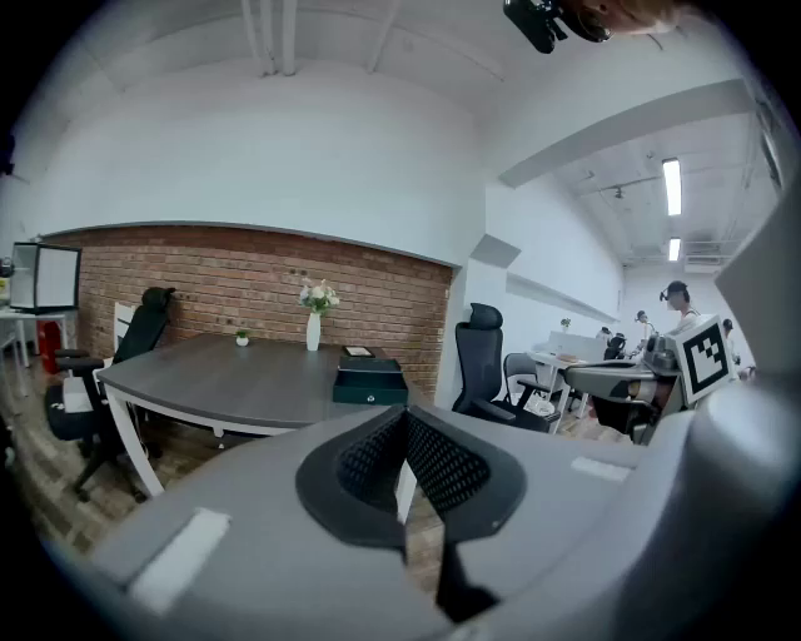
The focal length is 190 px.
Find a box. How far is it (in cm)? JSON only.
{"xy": [368, 381], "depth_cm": 66.9}
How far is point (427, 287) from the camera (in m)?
1.390
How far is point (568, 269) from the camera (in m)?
1.889
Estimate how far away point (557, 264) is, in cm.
177.4
